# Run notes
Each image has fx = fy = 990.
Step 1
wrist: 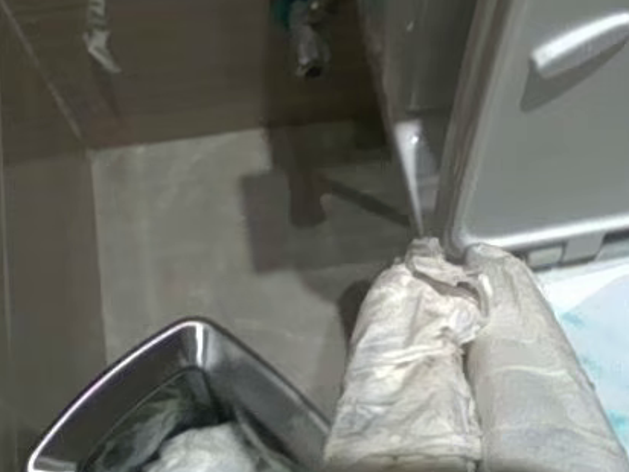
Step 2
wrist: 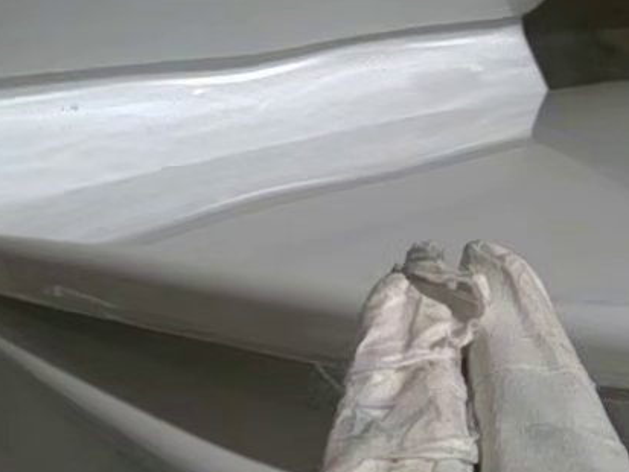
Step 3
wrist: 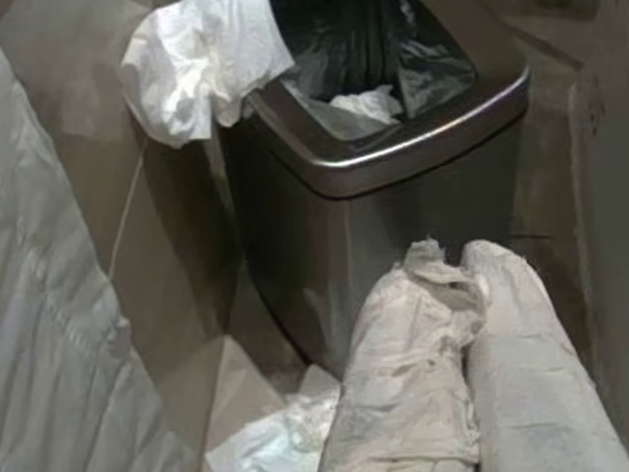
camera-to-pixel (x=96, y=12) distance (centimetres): 54.2
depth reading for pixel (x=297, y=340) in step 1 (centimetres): 94.5
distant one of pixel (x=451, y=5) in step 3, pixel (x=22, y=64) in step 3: pixel (x=451, y=5) in step 3
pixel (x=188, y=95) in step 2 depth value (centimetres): 50.7
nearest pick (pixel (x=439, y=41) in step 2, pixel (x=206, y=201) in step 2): pixel (x=206, y=201) in step 2
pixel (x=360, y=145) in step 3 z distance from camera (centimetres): 65.6
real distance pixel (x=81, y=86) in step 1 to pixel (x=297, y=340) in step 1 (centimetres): 30.6
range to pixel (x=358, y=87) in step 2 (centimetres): 55.4
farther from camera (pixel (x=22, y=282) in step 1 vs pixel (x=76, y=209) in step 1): pixel (x=76, y=209) in step 1
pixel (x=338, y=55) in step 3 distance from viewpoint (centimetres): 84.1
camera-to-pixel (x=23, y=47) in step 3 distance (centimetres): 45.5
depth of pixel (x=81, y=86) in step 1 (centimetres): 92.5
